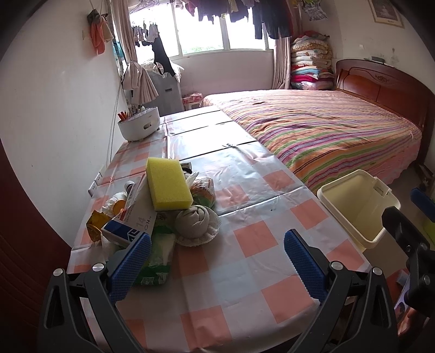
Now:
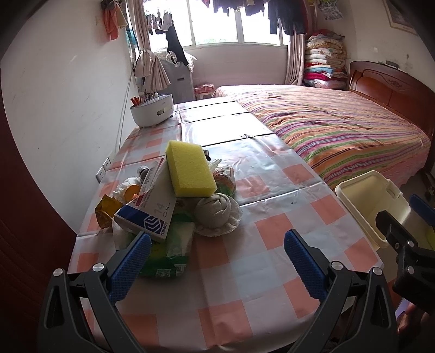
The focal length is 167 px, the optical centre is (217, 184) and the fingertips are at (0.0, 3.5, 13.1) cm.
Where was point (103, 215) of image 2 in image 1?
[93, 229]
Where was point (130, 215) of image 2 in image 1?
[115, 229]
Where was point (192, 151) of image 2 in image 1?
[169, 166]
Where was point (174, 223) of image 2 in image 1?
[156, 235]
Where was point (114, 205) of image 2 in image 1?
[103, 219]
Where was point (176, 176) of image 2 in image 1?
[154, 191]
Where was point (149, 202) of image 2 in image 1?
[131, 217]
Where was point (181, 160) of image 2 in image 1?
[158, 176]
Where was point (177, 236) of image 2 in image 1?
[159, 246]
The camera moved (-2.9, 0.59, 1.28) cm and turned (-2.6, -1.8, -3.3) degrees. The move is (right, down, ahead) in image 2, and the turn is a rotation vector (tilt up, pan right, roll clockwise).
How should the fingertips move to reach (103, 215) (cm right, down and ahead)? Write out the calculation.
In image 1: (93, 229)
Lens distortion: too large to triangulate
Depth by eye ≈ 25.5 cm
Right of the camera ≈ -21.3 cm
Down from the camera ≈ 5.7 cm
Offset = (right, down, depth) - fingertips = (-21.3, 5.7, 25.5) - (0.0, 3.5, 13.1) = (-21.3, 2.2, 12.4) cm
Would closing now pinch that exact spot? no
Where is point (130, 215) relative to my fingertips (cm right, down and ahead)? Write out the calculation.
In image 1: (115, 229)
Lens distortion: too large to triangulate
Depth by eye ≈ 19.9 cm
Right of the camera ≈ -11.6 cm
Down from the camera ≈ 4.1 cm
Offset = (right, down, depth) - fingertips = (-11.6, 4.1, 19.9) - (0.0, 3.5, 13.1) = (-11.6, 0.6, 6.8) cm
Would closing now pinch that exact spot? no
